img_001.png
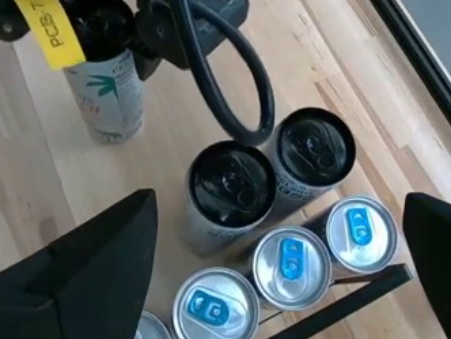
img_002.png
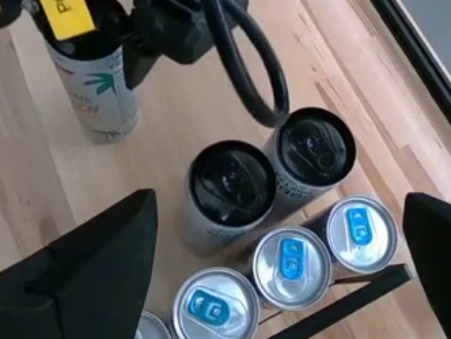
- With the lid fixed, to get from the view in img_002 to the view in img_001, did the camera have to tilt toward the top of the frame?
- No
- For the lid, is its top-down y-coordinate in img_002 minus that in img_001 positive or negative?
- Positive
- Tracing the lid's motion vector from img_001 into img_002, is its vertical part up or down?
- Down
